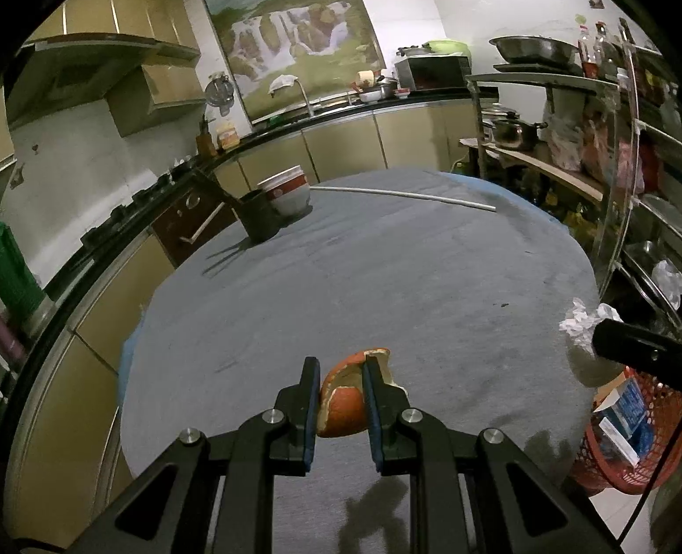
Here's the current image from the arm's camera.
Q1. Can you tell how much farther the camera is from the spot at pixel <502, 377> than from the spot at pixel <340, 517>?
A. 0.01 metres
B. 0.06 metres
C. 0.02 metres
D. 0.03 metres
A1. B

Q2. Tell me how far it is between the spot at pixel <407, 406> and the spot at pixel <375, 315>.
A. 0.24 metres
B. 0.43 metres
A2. A

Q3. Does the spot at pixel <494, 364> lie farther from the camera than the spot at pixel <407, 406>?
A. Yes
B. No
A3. A

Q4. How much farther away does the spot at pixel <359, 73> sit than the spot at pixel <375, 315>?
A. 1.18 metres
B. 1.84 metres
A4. A

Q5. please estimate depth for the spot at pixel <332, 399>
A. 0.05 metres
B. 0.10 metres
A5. B

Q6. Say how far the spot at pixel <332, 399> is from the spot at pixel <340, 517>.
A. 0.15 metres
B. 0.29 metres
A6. A

